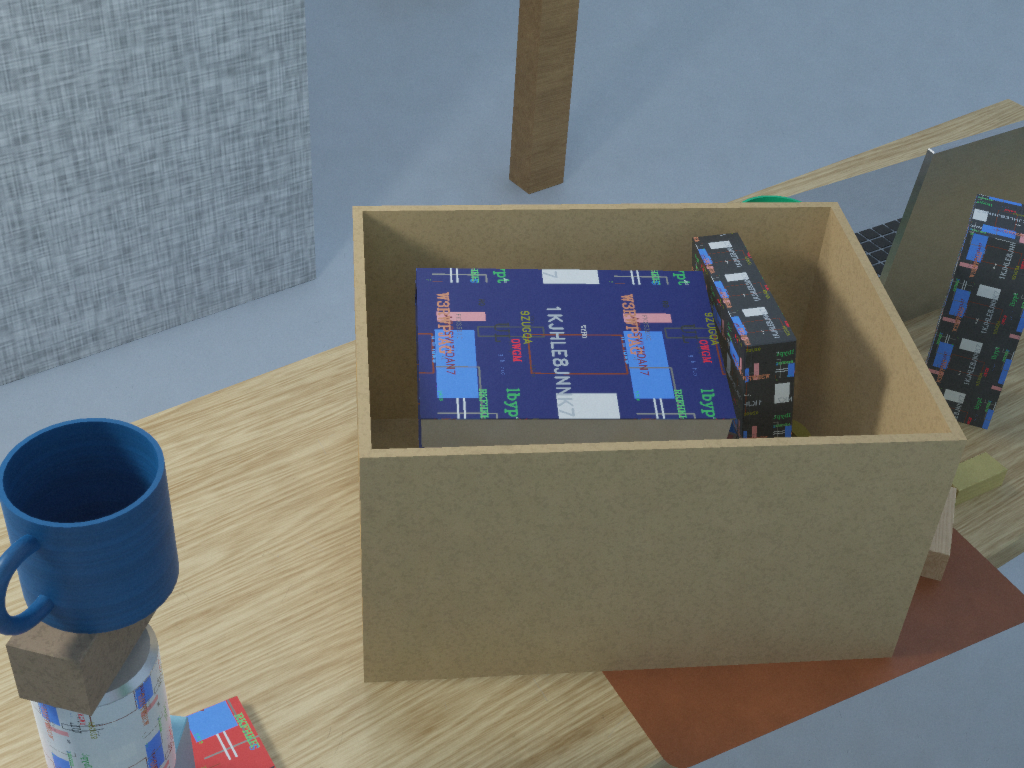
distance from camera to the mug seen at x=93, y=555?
About 693 mm from the camera.

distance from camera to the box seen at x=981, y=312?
About 1199 mm from the camera.

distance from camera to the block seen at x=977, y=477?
About 1183 mm from the camera.

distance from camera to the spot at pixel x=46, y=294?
About 2293 mm from the camera.

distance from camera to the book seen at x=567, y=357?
About 996 mm from the camera.

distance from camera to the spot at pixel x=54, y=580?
About 703 mm from the camera.

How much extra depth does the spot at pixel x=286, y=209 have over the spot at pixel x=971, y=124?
by 758 mm

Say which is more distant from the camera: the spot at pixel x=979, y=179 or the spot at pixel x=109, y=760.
The spot at pixel x=979, y=179.

